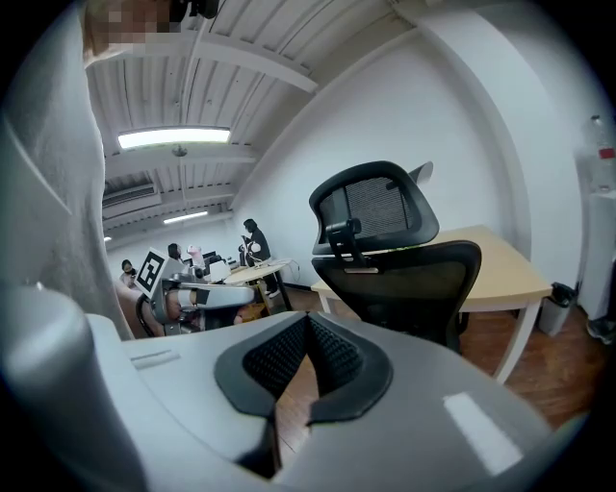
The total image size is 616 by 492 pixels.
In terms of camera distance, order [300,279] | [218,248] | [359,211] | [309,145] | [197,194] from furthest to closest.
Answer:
[218,248]
[197,194]
[300,279]
[309,145]
[359,211]

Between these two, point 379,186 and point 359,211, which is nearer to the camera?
point 379,186

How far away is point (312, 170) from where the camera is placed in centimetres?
174.7

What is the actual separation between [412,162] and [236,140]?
8.589ft

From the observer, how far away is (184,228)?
3.52m

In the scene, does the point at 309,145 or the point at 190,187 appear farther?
the point at 190,187

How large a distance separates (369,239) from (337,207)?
0.11 m

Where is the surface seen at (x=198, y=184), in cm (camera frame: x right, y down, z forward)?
(-270.4, -136.8, 285.4)

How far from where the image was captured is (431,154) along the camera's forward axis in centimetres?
85.8

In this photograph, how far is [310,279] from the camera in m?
2.40

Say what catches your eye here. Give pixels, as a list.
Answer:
- chair [398, 253]

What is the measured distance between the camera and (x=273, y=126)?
185.1 centimetres

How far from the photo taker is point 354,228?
29.3 cm

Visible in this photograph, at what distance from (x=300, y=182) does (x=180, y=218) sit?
3387 millimetres

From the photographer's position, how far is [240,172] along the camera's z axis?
306.6 centimetres

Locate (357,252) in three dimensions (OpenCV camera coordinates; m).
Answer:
(0.098, 0.022, 0.297)

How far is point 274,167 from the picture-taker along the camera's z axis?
7.367ft

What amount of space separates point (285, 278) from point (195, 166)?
9.609 feet
